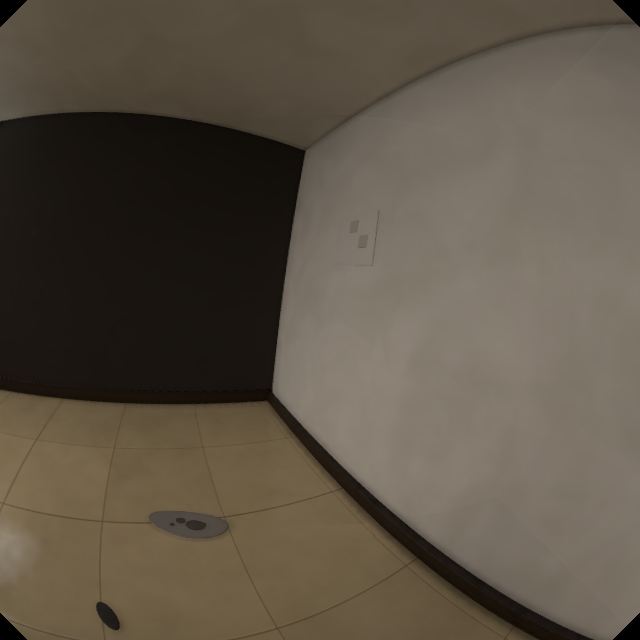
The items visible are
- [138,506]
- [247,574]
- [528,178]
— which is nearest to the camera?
[528,178]

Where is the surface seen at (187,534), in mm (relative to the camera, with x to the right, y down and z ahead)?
(-470, 760, 619)

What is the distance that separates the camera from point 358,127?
1.162 meters

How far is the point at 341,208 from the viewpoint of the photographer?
4.181 ft

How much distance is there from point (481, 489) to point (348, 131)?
5.807ft

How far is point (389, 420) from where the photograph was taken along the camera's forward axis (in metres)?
0.921

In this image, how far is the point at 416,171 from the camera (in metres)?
0.849

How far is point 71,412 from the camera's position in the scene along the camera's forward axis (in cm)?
101.8

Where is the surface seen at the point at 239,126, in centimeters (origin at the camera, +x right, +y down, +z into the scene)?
(-54.8, -131.6, 137.9)

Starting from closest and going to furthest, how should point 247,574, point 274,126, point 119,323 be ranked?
1. point 247,574
2. point 119,323
3. point 274,126

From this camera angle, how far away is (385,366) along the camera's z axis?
96.7cm

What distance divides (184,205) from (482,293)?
1.640m

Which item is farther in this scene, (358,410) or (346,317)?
(346,317)

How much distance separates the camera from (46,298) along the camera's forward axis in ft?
3.234

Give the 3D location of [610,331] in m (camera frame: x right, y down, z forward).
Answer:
(0.654, 0.026, 0.323)

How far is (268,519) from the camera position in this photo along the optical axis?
0.804 meters

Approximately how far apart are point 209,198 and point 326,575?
6.530 ft

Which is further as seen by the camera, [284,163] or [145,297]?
[284,163]

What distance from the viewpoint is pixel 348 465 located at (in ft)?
3.608

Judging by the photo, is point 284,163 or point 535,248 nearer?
point 535,248

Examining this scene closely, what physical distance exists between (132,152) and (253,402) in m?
1.959

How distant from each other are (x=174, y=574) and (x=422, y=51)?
2.076m

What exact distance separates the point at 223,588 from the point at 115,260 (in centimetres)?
169.7
